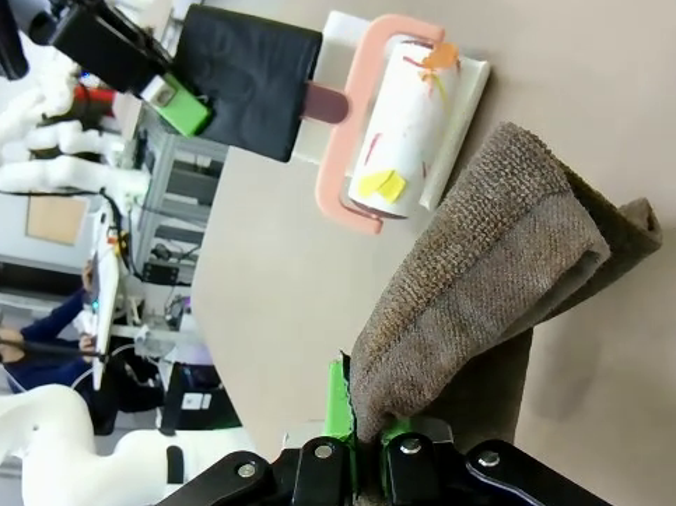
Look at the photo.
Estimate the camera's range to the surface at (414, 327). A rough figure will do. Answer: ~11 cm
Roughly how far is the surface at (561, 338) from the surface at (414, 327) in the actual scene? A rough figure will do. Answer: ~18 cm
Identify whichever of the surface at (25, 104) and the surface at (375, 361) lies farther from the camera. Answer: The surface at (25, 104)
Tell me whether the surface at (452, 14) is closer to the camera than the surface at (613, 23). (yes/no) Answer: No
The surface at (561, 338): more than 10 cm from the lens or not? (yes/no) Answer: Yes
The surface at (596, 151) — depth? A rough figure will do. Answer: ~25 cm
